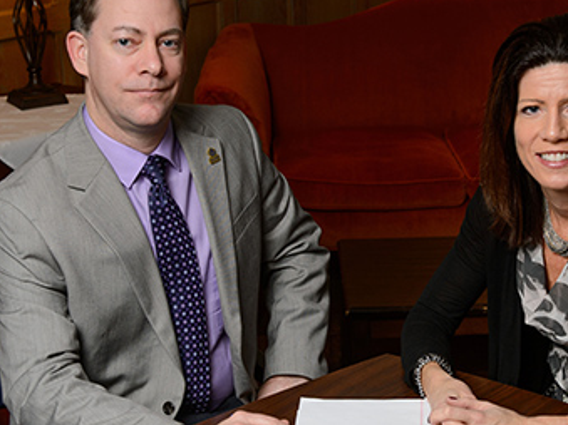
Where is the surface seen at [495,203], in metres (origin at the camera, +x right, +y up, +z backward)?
(0.38, 0.02, -2.13)

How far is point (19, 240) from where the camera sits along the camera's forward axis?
197 centimetres

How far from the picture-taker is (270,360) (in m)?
2.31

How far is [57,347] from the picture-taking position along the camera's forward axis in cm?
194

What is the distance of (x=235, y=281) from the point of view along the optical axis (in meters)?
2.18

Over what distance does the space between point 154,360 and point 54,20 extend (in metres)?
2.59

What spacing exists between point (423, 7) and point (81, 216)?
10.3 ft

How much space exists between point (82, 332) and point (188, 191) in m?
0.34

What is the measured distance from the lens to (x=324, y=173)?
421cm

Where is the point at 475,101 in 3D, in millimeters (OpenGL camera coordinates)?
(794, 463, -4856)

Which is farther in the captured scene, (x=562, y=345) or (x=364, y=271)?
(x=364, y=271)

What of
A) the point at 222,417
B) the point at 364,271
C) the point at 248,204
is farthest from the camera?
the point at 364,271

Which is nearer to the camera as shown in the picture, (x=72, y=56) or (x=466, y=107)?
(x=72, y=56)

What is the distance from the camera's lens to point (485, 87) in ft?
16.0

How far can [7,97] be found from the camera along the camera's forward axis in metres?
4.11

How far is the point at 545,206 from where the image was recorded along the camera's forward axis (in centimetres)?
214

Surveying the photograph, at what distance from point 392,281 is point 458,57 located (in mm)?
1861

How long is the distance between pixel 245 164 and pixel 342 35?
2.62 m

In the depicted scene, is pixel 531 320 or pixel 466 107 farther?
pixel 466 107

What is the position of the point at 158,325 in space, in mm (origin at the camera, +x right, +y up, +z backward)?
(-218, -197, -2070)

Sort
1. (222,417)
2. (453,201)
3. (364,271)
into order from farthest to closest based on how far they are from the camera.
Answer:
(453,201) > (364,271) > (222,417)

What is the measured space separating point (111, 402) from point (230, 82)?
8.45 ft

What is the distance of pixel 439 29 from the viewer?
16.0 feet
